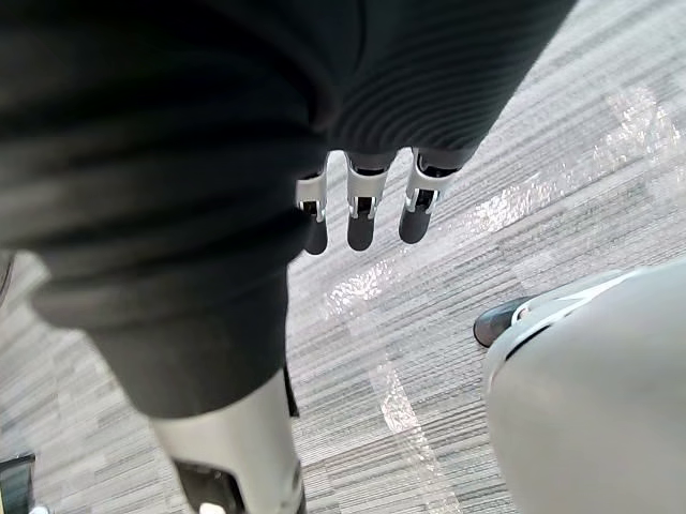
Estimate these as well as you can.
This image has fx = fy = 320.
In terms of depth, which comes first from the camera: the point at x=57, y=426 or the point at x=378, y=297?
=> the point at x=378, y=297
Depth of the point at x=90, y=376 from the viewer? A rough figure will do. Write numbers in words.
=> ninety-eight centimetres
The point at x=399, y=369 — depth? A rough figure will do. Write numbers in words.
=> fifty-eight centimetres
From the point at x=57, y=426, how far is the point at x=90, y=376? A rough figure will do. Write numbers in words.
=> twenty-five centimetres
